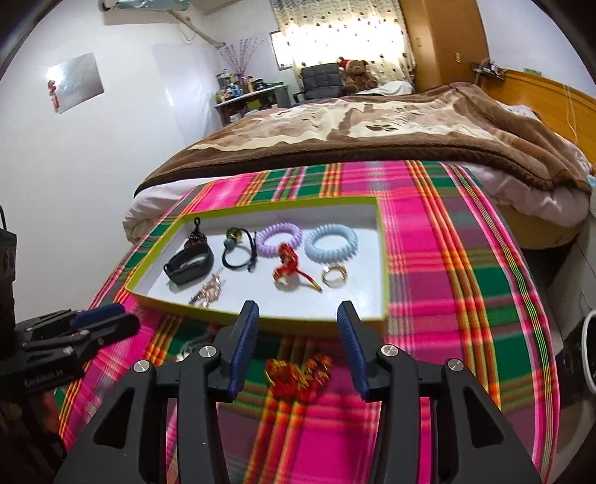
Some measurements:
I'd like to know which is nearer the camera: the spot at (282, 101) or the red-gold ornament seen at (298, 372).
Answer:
The red-gold ornament seen at (298, 372).
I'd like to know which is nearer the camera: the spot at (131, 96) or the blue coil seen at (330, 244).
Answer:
The blue coil seen at (330, 244).
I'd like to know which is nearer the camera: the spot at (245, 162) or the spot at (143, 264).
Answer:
The spot at (143, 264).
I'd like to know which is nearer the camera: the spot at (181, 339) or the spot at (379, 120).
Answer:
The spot at (181, 339).
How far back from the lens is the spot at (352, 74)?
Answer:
71.5 inches.
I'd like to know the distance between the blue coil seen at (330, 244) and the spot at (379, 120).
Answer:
35.8 inches.
